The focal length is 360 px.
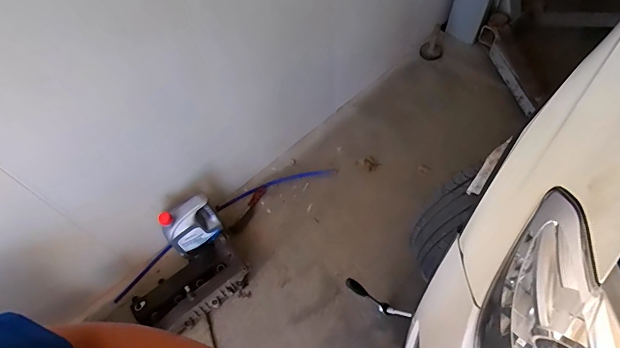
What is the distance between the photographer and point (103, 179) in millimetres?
1258

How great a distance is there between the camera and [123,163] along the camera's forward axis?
124.3cm

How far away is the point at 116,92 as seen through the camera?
35.50 inches

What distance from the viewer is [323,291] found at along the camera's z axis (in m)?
1.42

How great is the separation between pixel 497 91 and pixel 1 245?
2541 mm

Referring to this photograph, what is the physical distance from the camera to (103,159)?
1170 millimetres

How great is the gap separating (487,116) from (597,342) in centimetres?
208.1

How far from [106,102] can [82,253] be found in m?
0.76

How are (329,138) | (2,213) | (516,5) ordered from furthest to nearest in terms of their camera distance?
(516,5)
(329,138)
(2,213)

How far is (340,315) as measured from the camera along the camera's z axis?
135.5cm

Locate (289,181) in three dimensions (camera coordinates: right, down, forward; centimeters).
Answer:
(-9.8, 3.5, 175.0)

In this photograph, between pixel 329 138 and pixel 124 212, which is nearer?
pixel 124 212

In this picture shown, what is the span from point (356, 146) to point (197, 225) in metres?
0.90

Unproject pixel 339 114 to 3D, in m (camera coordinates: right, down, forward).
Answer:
(0.155, -0.318, 1.927)

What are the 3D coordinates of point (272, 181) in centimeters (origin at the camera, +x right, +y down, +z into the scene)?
(-18.2, 3.8, 174.1)

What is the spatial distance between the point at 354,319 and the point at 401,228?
0.40 meters

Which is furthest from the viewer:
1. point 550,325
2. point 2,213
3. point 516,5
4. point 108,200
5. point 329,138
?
point 516,5

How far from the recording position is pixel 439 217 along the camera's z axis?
1.00 metres

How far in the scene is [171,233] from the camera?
1343 millimetres

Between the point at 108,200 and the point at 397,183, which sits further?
the point at 397,183

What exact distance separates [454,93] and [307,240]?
1459 mm

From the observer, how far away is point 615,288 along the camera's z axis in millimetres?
403
